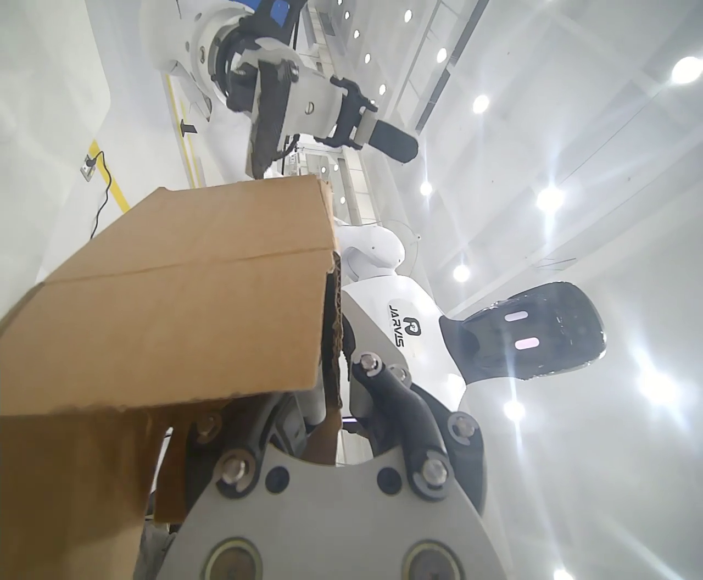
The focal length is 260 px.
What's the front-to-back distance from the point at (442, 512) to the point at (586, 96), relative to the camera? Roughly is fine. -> 2.7 m
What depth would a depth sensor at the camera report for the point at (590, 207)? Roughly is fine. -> 3.0 m
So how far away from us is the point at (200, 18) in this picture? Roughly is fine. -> 0.2 m
